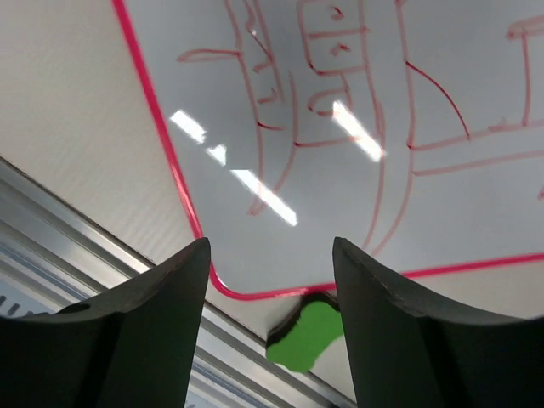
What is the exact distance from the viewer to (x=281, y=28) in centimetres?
16.8

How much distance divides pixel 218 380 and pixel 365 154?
9.04 inches

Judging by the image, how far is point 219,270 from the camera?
23.8cm

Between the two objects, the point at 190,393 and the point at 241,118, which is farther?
the point at 190,393

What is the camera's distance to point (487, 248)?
0.225 meters

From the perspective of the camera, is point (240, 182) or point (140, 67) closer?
point (140, 67)

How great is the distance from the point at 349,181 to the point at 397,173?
29mm

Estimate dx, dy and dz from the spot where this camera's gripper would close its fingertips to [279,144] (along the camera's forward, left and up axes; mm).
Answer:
(45, -7, 53)

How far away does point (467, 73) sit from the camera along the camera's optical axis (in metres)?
0.178

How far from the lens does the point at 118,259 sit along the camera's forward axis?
0.753 feet

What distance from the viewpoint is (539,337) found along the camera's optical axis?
4.0 cm

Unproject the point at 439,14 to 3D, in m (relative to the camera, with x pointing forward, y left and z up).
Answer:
(0.167, -0.086, 0.096)

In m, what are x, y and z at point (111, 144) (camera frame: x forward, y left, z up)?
(0.194, 0.092, 0.036)

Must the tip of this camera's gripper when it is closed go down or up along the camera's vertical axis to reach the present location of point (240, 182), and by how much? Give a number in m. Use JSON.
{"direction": "up", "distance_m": 0.032}

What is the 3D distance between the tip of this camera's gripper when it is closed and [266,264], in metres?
0.089

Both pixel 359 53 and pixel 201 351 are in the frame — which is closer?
pixel 359 53

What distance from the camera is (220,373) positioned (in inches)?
11.25

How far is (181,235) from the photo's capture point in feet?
0.741

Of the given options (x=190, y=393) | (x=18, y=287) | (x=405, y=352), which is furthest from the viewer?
(x=190, y=393)

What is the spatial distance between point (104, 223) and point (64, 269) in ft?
0.163

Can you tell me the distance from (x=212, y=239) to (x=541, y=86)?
21.2cm

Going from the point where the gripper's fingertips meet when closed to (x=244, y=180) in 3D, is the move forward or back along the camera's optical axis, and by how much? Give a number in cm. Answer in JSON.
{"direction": "forward", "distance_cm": 5.6}

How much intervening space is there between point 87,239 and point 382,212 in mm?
194

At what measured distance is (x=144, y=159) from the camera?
7.87 inches

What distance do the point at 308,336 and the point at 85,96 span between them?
217mm

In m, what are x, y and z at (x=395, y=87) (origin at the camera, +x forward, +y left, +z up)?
(0.182, -0.069, 0.065)

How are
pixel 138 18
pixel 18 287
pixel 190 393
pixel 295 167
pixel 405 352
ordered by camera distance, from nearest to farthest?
pixel 405 352, pixel 138 18, pixel 295 167, pixel 18 287, pixel 190 393
